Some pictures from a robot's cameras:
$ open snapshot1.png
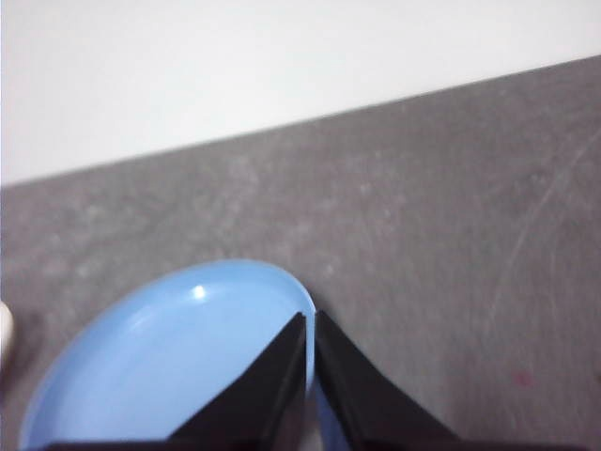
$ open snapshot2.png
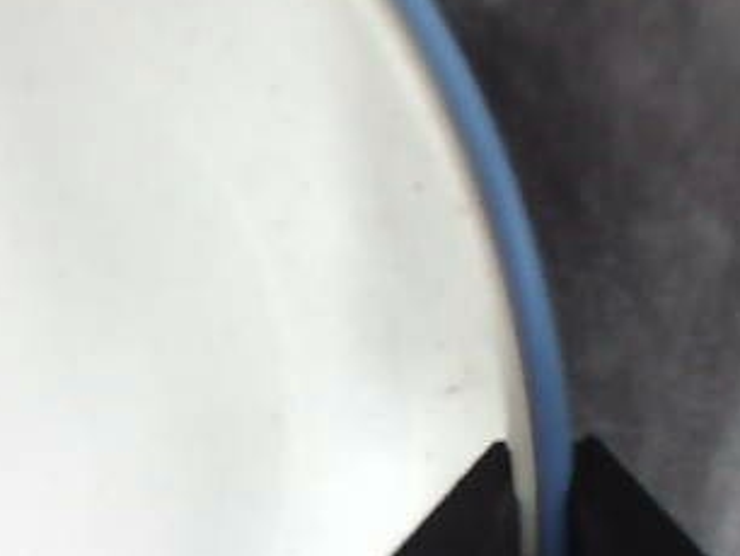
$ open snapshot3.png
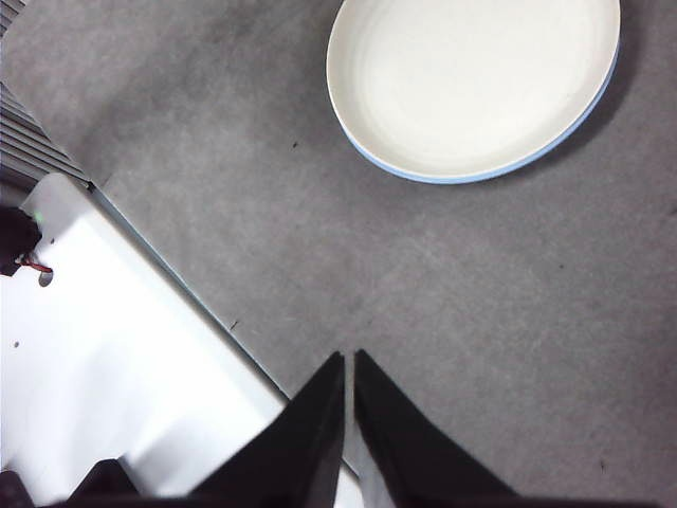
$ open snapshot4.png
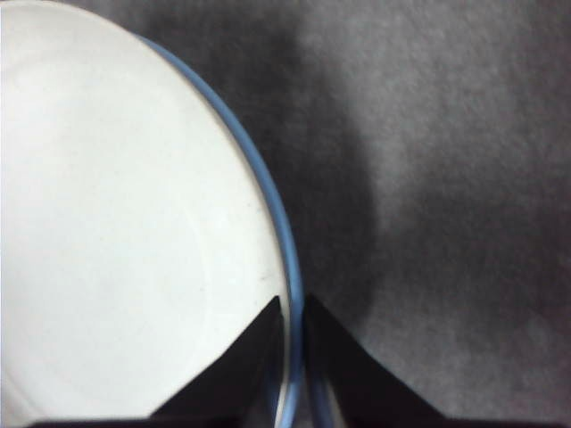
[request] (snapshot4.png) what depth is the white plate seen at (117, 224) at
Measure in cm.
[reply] 15.7
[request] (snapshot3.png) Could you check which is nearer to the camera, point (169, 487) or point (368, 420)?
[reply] point (368, 420)
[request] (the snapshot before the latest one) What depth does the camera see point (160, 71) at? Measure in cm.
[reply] 48.8
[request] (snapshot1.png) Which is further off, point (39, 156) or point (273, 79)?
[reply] point (39, 156)
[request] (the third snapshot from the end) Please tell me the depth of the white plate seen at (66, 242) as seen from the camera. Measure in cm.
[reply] 17.0
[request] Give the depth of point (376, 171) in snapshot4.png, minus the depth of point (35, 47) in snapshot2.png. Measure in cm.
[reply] -2.3
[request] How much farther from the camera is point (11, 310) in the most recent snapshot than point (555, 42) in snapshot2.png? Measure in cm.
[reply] 2.4
